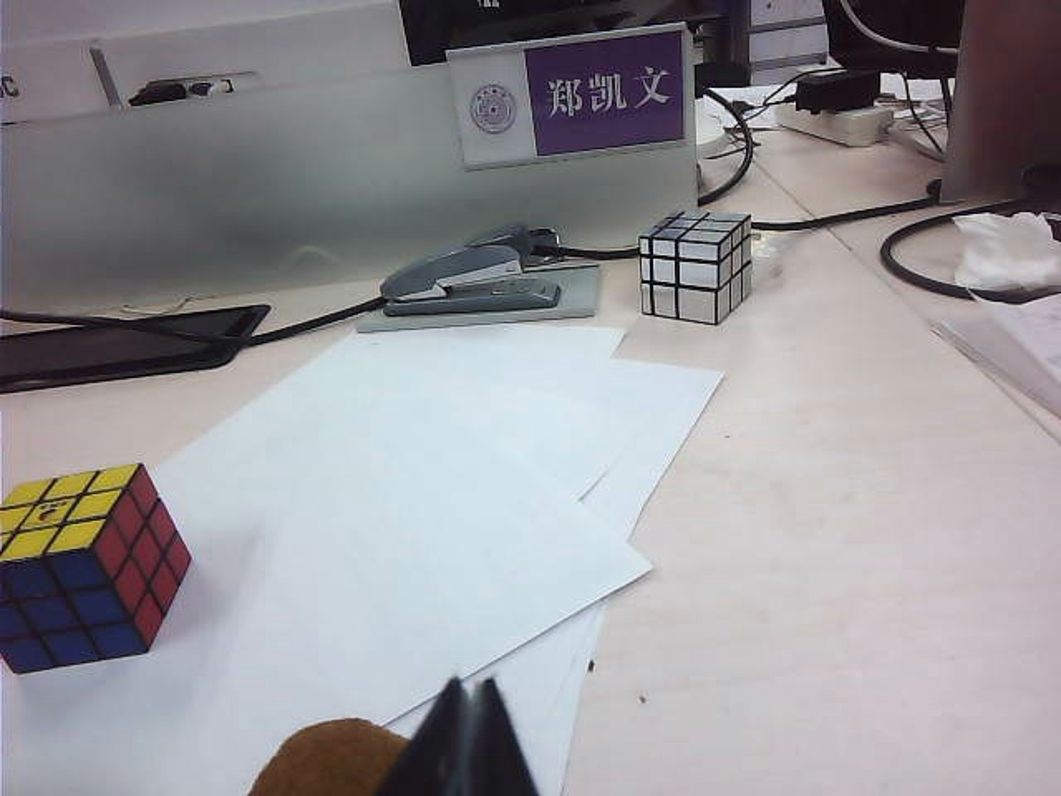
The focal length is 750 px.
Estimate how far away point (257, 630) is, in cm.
31.4
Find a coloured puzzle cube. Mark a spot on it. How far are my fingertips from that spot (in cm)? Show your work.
Where the fingertips would meet: pixel (469, 689), depth ≈ 9.6 cm
Coloured puzzle cube: pixel (93, 554), depth ≈ 28.7 cm
Ahead = object depth − fingertip depth = 28.7 − 9.6 = 19.1 cm
Right of the fingertips ≈ -16.0 cm
Down from the fingertips ≈ 2.3 cm
Straight-line distance = √(ahead² + right² + down²) = √(19.1² + (-16.0)² + 2.3²) = 25.0 cm
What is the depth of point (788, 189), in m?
0.726
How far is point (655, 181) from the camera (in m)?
0.622
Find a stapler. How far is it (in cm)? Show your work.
Pixel: (476, 277)
Edge pixels: (468, 242), (472, 312)
Apparent size = √((472 − 468)² + (312 − 242)²) = 70 px
Real size ≈ 5.0 cm
Depth = focal length × real size / apparent size = 750 × 5.0 / 70 = 53.6 cm
